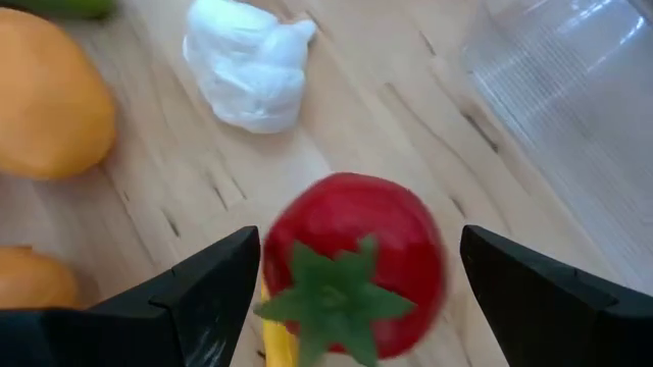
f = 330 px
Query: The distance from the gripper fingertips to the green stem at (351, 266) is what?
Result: Roughly 1.5 centimeters
